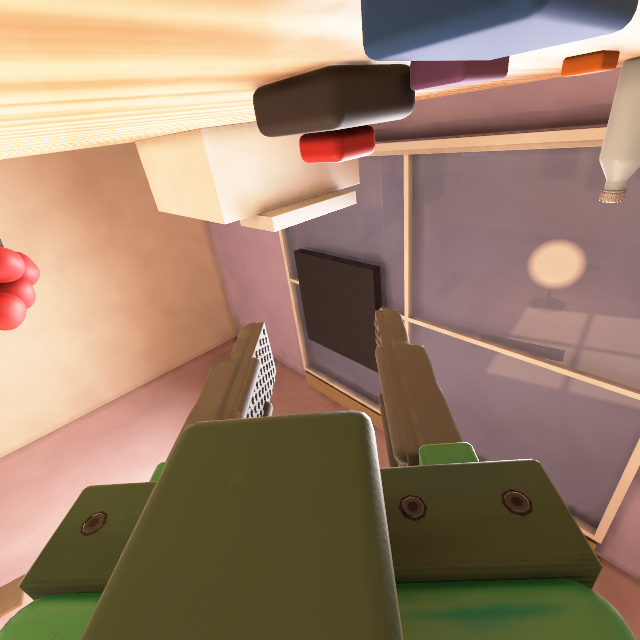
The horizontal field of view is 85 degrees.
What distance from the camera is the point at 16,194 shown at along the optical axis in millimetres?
2331

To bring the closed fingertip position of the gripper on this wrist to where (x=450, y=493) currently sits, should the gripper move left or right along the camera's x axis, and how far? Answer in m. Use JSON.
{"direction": "right", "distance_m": 0.022}

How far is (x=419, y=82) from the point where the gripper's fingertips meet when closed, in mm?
148

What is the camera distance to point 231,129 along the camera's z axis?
842mm

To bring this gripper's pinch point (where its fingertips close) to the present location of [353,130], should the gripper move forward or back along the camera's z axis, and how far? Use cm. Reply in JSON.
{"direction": "forward", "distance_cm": 5.0}

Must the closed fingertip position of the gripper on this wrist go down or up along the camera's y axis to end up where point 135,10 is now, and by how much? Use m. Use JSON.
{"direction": "up", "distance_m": 0.071}

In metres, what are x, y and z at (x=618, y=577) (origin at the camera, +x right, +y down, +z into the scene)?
(1.345, 1.161, 1.568)

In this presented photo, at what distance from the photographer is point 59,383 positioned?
2.82 m

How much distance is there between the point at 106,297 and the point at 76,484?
1406mm

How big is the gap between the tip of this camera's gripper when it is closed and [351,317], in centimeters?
192.6

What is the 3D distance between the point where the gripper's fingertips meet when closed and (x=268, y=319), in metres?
3.03

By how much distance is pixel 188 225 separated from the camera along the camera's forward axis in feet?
10.37

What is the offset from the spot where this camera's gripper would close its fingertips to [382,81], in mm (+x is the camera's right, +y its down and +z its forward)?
(32, -137, 28)

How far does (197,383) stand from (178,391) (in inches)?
6.82

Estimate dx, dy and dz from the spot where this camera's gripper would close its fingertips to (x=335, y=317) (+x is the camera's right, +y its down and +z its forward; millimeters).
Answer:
(96, -26, 2035)

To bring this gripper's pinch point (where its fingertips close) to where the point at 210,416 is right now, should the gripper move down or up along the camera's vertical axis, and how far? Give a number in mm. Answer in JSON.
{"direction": "down", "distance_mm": 18}

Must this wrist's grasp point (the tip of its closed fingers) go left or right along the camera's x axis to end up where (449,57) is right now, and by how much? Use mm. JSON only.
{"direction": "right", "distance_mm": 27}

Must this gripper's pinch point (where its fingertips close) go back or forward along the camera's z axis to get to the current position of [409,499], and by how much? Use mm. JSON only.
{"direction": "back", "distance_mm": 95}

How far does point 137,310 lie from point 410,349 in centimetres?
338.0

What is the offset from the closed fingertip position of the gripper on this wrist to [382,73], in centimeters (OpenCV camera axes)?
(3.2, -14.1, 2.7)
